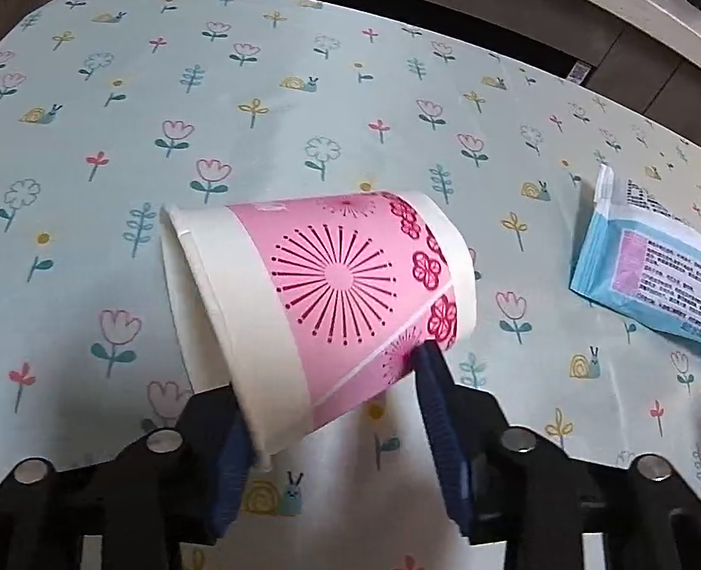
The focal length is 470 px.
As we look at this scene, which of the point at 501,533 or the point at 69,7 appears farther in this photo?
the point at 69,7

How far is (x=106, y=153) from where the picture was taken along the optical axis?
17.7 cm

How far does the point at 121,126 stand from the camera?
186mm

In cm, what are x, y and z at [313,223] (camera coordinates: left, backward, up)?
(0.9, -11.1, 1.5)

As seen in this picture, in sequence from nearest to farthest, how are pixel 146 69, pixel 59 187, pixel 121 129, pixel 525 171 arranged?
pixel 59 187, pixel 121 129, pixel 146 69, pixel 525 171

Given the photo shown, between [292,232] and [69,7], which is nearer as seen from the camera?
[292,232]

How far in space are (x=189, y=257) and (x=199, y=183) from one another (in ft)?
0.327

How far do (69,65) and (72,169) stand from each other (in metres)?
0.083

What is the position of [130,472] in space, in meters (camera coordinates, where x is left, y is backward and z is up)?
(0.037, -0.069, -0.033)

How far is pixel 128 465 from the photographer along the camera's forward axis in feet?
0.230

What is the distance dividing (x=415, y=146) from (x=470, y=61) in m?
0.115

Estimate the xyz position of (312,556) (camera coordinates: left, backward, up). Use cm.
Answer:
(1.1, -12.3, -8.3)

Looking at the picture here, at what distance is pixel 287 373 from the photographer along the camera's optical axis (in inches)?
3.70

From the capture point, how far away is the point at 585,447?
161mm

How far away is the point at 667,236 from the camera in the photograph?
0.196 metres

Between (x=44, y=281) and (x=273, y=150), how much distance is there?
0.370 ft

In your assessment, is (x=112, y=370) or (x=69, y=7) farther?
(x=69, y=7)

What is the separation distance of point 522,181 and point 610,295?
0.255ft

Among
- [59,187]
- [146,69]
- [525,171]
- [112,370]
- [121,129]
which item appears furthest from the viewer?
[525,171]

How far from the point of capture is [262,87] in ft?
0.724

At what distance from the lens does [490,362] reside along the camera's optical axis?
172 mm

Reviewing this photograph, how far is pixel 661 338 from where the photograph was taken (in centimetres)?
20.2

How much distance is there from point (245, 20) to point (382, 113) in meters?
0.114
